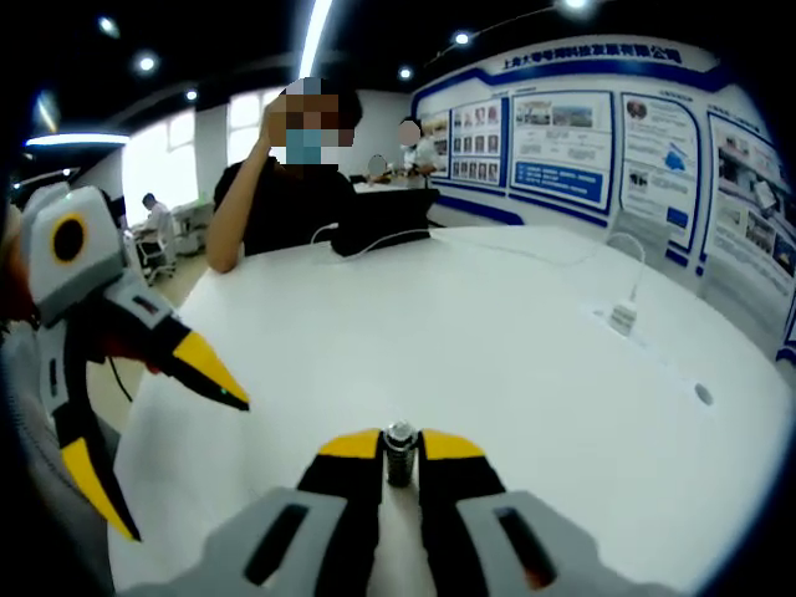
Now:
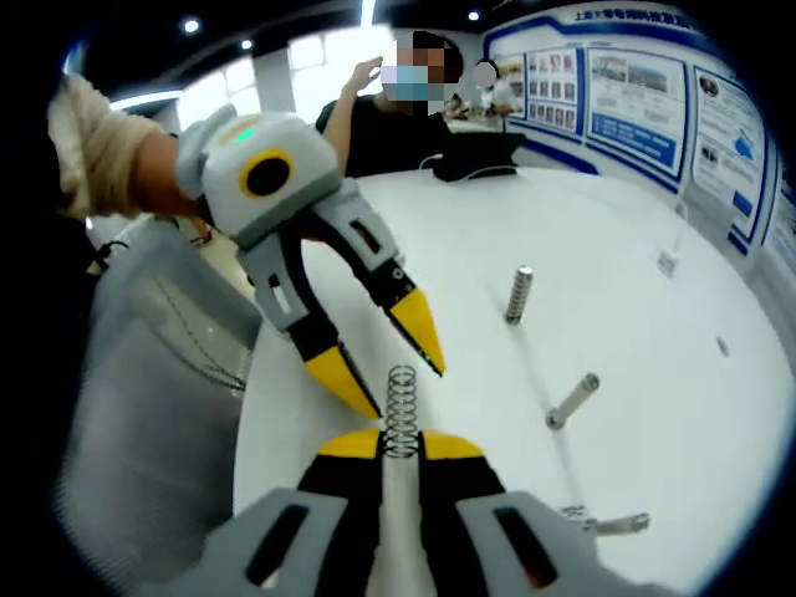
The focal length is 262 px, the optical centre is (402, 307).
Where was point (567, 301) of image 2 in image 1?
[498, 426]
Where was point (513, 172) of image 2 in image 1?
[426, 235]
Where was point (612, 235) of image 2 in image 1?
[552, 297]
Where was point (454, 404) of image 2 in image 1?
out of view
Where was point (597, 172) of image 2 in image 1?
[522, 221]
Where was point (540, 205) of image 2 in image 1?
[457, 274]
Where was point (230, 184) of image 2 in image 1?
moved
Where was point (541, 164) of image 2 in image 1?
[465, 223]
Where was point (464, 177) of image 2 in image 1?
[365, 248]
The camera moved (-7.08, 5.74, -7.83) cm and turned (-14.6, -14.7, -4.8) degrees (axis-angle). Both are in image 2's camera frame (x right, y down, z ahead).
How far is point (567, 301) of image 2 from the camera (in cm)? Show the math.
In image 1: (498, 426)
Lens distortion: too large to triangulate
Depth ≈ 24.0 cm
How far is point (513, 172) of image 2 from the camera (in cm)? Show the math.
In image 1: (426, 235)
Lens distortion: too large to triangulate
Depth ≈ 57.5 cm
